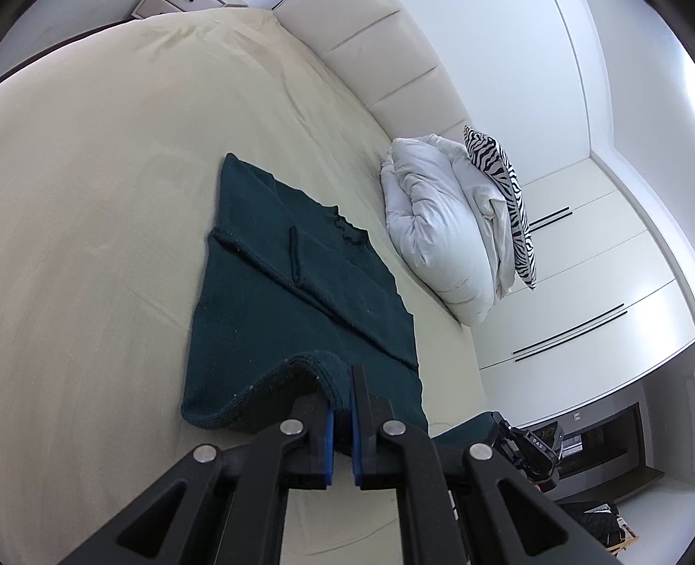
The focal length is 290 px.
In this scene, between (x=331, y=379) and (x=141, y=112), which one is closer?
(x=331, y=379)

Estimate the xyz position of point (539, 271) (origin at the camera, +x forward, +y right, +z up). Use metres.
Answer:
(1.860, 1.500, 0.106)

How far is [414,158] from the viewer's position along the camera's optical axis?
830 millimetres

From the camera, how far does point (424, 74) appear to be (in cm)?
137.9

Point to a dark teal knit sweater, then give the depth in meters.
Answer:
(292, 296), 0.323 meters

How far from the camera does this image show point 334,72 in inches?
52.95

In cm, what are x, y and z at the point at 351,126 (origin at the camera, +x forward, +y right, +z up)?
(108.3, 2.3, 66.4)

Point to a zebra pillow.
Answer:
[505,194]

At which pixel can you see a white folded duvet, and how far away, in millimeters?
(436, 227), 720 millimeters

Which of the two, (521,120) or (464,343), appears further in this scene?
(521,120)

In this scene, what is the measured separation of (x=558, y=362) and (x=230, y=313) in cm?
211.7

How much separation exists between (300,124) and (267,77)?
166 mm

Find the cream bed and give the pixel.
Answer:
(85, 208)

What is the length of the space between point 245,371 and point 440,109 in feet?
6.350

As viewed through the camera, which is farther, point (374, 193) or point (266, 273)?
point (374, 193)

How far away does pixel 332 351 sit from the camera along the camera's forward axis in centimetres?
34.8

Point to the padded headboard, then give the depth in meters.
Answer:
[376, 61], 1.310 meters

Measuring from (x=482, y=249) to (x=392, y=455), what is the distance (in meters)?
0.851

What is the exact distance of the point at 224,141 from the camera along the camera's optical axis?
1.072ft

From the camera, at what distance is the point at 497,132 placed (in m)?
1.791

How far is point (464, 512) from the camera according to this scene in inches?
2.07

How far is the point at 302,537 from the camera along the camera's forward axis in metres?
0.181
